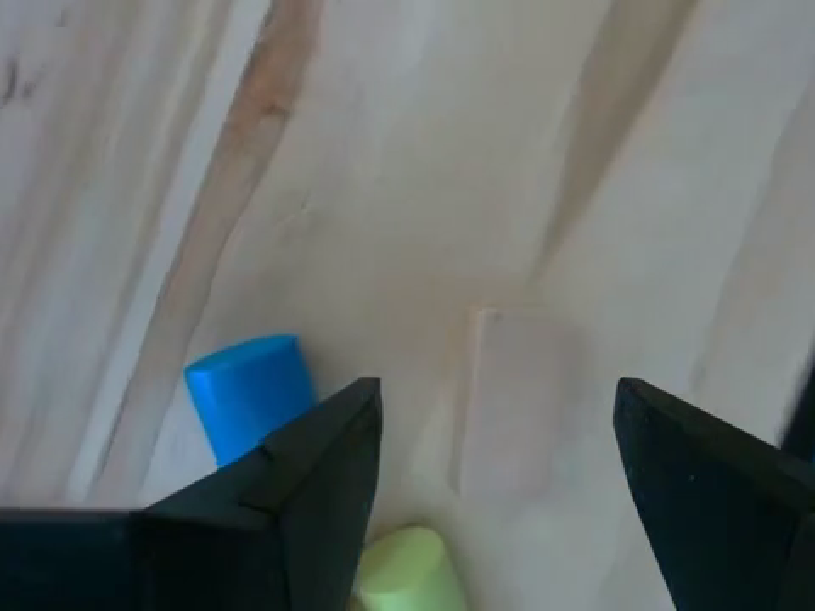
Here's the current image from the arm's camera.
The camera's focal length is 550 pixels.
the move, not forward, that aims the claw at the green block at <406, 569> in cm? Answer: 2.7cm to the left, 8.1cm down.
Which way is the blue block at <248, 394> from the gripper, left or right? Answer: Left.
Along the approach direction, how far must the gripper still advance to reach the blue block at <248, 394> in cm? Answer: 3.4cm.
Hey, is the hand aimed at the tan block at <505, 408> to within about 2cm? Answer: No.
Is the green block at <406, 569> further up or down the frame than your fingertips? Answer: Down.
